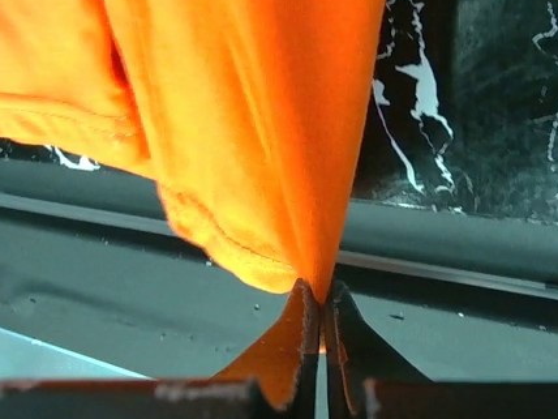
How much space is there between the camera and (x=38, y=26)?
17.1 cm

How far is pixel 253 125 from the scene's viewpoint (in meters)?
0.142

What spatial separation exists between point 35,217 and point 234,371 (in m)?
0.236

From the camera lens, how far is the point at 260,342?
98 millimetres

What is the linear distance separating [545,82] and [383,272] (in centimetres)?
9.7

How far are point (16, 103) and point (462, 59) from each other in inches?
6.26

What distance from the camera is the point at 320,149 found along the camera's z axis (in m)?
0.122

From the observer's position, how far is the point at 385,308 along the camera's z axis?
0.620 ft

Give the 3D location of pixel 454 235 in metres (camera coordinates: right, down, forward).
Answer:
(0.060, 0.009, 0.169)

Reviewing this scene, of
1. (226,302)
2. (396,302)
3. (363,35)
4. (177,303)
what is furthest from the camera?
(177,303)

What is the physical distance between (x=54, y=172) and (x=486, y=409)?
0.248 metres

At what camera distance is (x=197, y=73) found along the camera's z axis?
14.6 cm

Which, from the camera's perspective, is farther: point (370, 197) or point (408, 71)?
point (370, 197)

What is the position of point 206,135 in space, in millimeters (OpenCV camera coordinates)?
(-21, -22, 155)

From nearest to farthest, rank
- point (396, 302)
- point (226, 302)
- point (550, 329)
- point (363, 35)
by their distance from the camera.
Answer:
1. point (363, 35)
2. point (550, 329)
3. point (396, 302)
4. point (226, 302)

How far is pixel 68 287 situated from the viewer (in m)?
0.310

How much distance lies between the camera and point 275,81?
4.72 inches

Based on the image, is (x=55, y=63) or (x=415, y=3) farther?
(x=55, y=63)

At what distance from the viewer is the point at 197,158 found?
0.529 ft

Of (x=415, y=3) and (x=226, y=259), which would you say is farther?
(x=226, y=259)

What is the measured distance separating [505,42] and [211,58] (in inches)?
2.94

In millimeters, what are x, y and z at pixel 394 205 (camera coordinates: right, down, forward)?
(36, -1, 159)

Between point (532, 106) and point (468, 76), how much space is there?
0.67 inches
